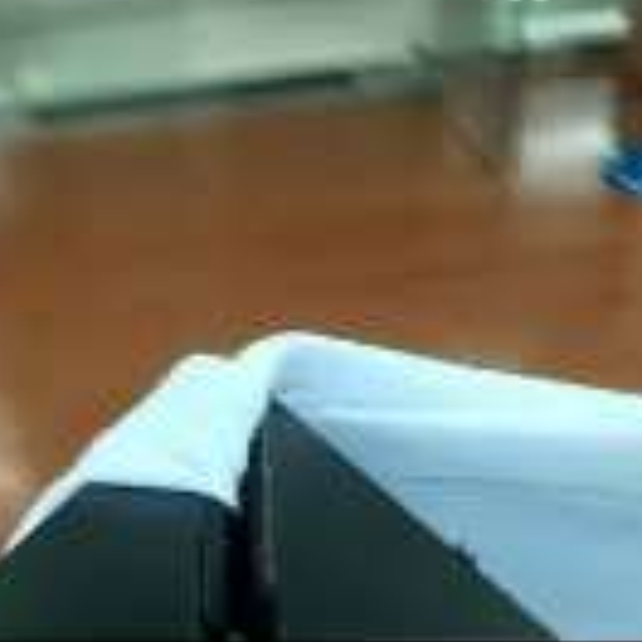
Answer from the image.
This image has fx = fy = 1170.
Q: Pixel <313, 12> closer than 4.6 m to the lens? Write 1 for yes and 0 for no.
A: 1
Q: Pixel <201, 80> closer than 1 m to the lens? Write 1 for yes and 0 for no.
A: 0
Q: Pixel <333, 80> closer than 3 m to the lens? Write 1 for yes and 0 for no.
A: 1
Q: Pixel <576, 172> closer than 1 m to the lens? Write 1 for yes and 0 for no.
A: 0
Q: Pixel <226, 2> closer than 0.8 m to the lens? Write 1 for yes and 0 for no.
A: 0
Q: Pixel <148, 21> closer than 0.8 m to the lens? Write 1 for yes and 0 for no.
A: 0
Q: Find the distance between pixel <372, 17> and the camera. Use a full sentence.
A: The distance between the lens and pixel <372, 17> is 1.92 m.
